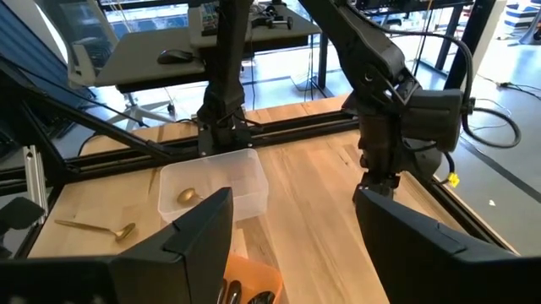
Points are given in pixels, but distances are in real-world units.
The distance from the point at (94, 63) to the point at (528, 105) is 355cm.
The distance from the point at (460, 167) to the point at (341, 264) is 180cm.
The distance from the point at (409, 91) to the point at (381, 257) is 32cm.
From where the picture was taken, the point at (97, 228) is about 49cm away.
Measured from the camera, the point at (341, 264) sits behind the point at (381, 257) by 34cm.
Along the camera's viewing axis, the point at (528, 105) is 241cm out.
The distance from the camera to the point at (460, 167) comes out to 182cm.
